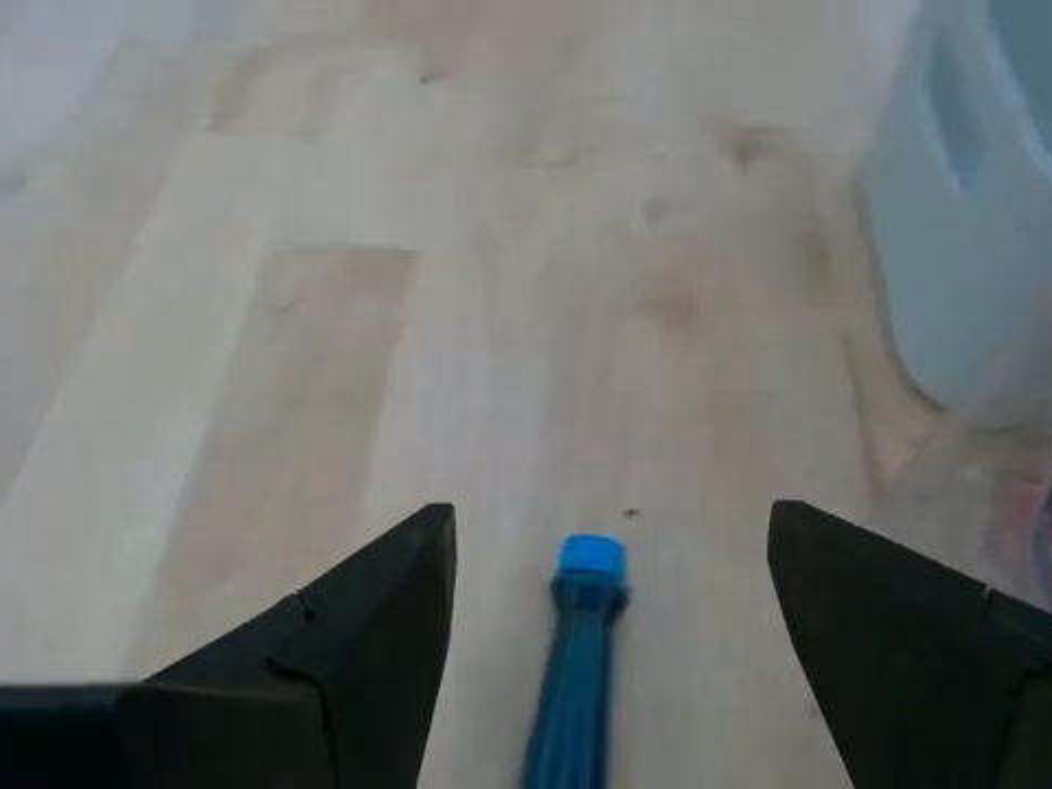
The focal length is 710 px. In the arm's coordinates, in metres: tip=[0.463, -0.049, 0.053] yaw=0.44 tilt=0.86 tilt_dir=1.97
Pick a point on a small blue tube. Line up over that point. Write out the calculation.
Small blue tube: pixel (575, 656)
Spot straight below the gripper: (582, 604)
Offset right in the image ≈ -0.002 m
Offset up in the image ≈ -0.010 m
Image right, in the arm's axes = (cos(yaw), sin(yaw)) = (cos(0.44), sin(0.44)) = (0.905, 0.426)
Image up, in the arm's axes = (-sin(yaw), cos(yaw)) = (-0.426, 0.905)
Move = offset right × image right + offset up × image up = -0.002 × (0.905, 0.426) + (-0.010) × (-0.426, 0.905) = (0.002, -0.010) m
Target = tip + move = (0.463, -0.049) + (0.002, -0.010) = (0.465, -0.059) m
Distance to move = √(0.002² + (-0.010)²) = 0.010 m
Lined up before moving (within 0.02 m)? 0.010 < 0.02, so yes
